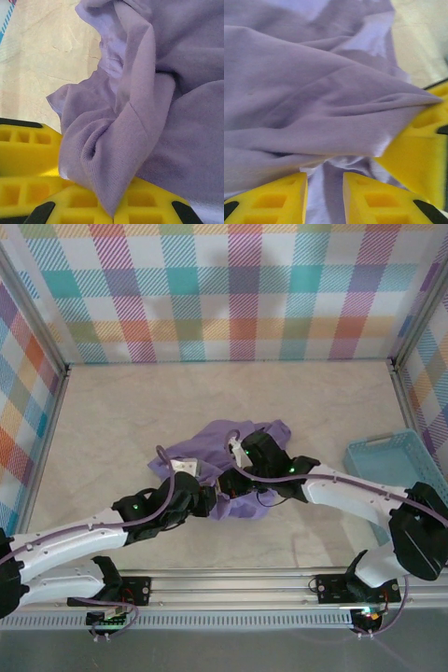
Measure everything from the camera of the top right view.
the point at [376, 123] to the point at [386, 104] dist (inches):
0.4
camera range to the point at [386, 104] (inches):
3.3
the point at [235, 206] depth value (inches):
2.3
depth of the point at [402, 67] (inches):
13.0
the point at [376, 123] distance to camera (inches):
3.1
